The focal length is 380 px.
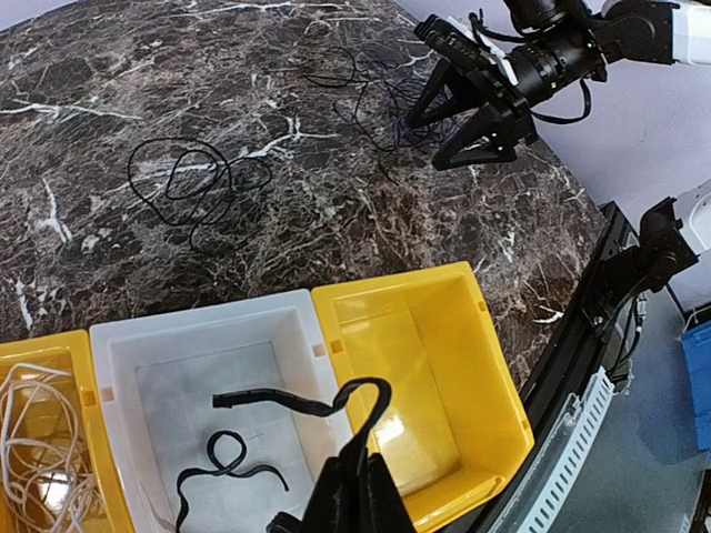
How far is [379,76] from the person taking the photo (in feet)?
1.46

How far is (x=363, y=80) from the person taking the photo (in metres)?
0.43

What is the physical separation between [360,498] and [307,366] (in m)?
0.13

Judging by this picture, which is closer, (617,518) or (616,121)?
(617,518)

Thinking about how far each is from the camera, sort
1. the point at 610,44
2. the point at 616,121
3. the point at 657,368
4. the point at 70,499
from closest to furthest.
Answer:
1. the point at 70,499
2. the point at 610,44
3. the point at 657,368
4. the point at 616,121

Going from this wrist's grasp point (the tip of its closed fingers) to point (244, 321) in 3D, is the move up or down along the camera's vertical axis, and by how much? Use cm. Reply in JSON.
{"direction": "up", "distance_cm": 2.6}

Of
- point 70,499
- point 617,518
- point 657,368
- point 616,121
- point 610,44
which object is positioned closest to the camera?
point 70,499

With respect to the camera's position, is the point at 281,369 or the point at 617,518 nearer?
the point at 281,369

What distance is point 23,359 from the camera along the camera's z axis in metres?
0.14

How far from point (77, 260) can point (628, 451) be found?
0.61 m

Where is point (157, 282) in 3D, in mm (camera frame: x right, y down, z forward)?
(-137, 11, 254)

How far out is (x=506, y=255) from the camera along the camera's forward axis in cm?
39.1

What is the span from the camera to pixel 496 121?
282mm

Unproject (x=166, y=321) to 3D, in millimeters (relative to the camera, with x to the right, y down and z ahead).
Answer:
(-89, 26, 174)

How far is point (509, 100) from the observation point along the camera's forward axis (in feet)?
0.92

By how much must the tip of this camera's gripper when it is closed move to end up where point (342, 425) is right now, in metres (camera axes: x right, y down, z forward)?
(-0.004, 0.027, 0.092)

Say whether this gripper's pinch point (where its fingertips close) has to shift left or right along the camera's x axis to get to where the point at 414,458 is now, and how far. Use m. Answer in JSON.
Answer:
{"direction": "right", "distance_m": 0.050}

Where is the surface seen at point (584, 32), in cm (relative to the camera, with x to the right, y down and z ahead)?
(21.6, -21.3, 25.2)

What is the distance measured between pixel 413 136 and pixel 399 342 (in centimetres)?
24.3

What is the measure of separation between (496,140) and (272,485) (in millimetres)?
327

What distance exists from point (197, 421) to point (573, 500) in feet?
1.21

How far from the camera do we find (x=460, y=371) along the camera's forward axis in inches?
10.55

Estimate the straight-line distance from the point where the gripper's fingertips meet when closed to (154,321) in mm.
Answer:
128

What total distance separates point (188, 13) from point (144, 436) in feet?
1.55

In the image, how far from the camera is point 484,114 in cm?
28.6

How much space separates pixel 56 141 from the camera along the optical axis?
0.26 metres

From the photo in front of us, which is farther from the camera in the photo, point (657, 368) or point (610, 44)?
point (657, 368)
